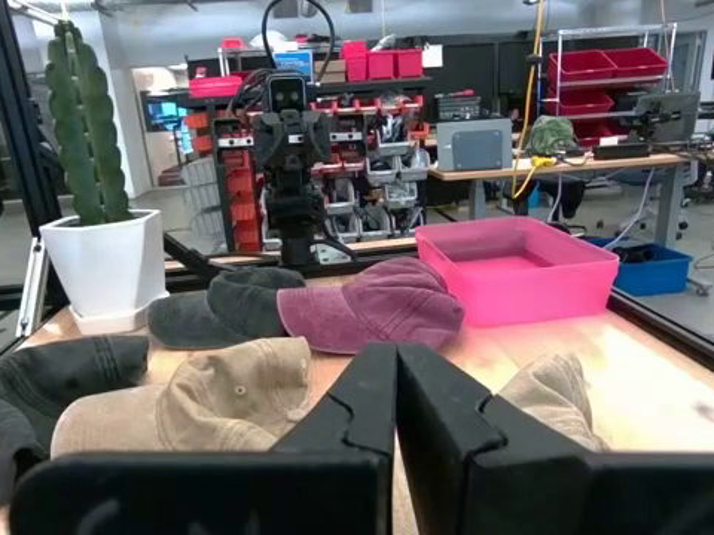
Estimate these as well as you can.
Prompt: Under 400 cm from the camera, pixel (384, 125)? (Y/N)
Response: Y.

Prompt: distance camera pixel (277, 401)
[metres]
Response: Around 0.408 m.

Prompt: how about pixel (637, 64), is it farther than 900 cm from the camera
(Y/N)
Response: N.

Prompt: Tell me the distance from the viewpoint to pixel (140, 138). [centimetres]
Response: I'd say 447.0 cm.

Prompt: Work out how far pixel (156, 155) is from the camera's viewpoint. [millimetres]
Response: Depth: 4523 mm.

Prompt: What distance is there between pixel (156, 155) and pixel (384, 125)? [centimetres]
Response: That's roughly 305.9 cm.

